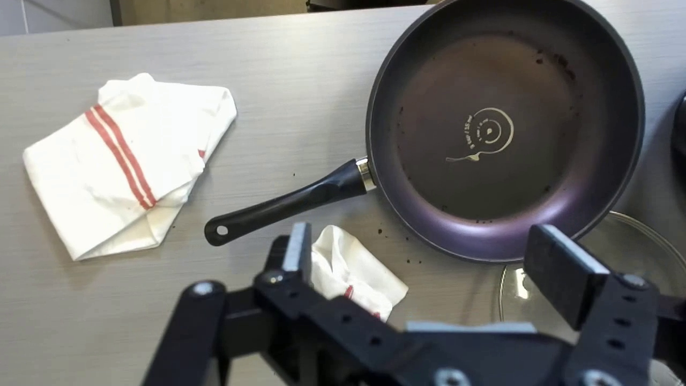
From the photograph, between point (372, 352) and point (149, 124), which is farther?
point (149, 124)

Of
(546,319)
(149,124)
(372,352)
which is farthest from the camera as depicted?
(546,319)

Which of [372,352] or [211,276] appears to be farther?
[211,276]

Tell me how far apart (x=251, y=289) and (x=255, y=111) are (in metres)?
0.396

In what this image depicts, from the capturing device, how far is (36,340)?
1.718 ft

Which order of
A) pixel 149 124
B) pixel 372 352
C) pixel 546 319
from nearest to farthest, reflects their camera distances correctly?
pixel 372 352 → pixel 149 124 → pixel 546 319

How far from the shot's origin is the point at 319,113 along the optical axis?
48.3cm

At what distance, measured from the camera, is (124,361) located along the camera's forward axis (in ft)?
1.736

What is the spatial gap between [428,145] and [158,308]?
0.409 m

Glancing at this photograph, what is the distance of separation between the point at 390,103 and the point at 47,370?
1.884 feet

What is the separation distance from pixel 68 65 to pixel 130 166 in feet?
0.460

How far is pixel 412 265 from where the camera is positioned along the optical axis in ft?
1.688

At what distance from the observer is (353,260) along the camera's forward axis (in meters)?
0.488

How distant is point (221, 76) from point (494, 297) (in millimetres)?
446

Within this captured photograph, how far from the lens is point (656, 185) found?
1.624 feet

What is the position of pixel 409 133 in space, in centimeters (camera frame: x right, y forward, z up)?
(8.0, 48.4, 7.4)

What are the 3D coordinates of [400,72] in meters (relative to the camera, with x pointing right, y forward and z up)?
(0.065, 0.455, 0.140)

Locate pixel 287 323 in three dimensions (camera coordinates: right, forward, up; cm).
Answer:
(-1.5, 10.2, -3.4)

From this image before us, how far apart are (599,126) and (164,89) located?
51.8cm

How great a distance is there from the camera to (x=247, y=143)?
1.602 feet

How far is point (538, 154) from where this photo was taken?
1.601 ft

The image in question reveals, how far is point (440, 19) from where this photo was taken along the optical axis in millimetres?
432

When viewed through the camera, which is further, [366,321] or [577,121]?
[577,121]
